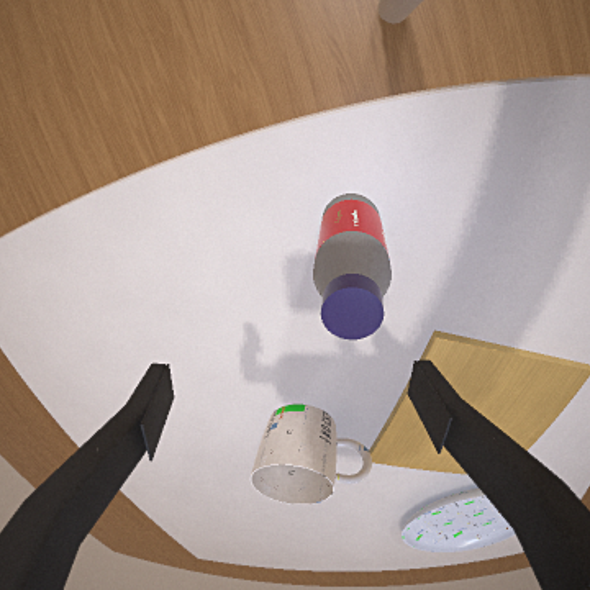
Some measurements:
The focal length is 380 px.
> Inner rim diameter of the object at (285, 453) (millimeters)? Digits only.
83
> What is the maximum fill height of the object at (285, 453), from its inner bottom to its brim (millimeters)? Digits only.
77
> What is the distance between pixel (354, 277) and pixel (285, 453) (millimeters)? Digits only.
226
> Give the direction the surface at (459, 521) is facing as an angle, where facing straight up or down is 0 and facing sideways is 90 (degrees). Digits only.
0
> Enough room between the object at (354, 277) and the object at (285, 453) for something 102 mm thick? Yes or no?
yes
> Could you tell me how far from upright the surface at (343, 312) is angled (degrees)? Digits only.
90
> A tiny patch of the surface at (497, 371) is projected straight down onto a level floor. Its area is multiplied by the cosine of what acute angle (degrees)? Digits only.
0
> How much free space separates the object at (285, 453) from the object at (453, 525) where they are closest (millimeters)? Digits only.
175
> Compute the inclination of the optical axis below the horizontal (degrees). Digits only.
57
